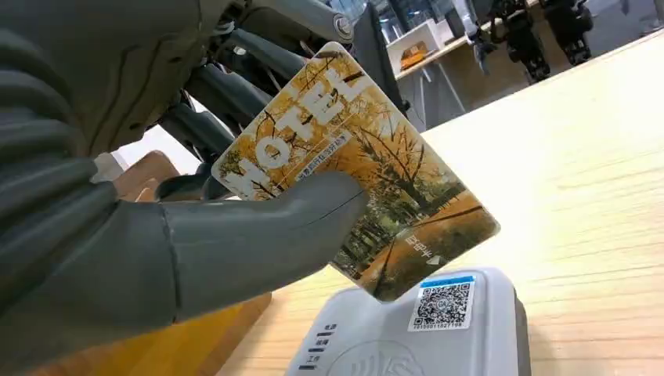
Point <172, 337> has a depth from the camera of 22.0 cm.
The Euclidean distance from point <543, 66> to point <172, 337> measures 257.1 cm.
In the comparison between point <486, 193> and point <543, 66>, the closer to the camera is point <486, 193>.
